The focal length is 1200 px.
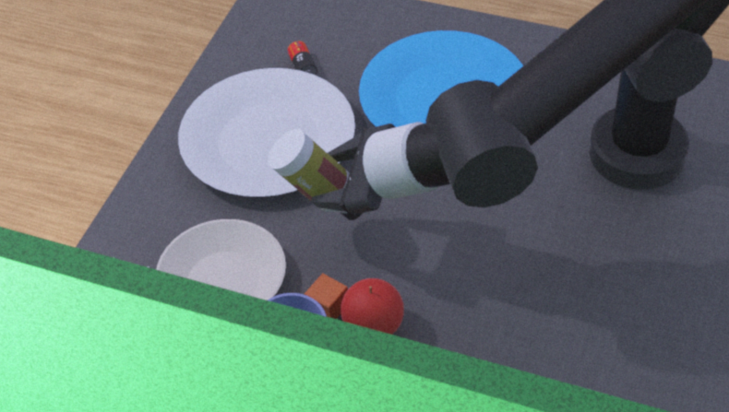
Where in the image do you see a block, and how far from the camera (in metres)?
[328, 295], 1.300 metres

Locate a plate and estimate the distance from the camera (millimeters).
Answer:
(253, 123), 1518 millimeters

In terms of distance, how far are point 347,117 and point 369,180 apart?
25.3 centimetres

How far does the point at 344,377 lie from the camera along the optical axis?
653 mm

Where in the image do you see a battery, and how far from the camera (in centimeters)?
[302, 58], 155.8 centimeters

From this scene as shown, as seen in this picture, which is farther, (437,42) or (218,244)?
(437,42)

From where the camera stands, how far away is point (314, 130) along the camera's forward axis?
1.50m

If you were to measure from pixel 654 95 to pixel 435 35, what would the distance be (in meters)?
0.37

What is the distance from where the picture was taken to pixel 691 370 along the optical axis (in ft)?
4.11

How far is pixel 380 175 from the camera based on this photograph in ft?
4.08

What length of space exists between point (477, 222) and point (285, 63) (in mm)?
371

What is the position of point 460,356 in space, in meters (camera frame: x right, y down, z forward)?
(0.050, 0.079, 0.630)

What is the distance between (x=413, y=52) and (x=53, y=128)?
3.999 feet

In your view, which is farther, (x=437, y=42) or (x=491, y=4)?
(x=491, y=4)

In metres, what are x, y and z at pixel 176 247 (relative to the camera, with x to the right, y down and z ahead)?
(-0.216, 0.048, 1.373)

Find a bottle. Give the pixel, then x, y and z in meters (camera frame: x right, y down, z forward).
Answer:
[307,167], at (-0.061, -0.042, 1.296)

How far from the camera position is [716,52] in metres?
2.59

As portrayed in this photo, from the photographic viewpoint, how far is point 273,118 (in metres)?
1.52

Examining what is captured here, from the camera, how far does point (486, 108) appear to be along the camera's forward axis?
117.4 centimetres

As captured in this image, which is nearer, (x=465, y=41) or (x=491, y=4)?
(x=465, y=41)

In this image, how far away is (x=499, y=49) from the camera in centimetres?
155.9
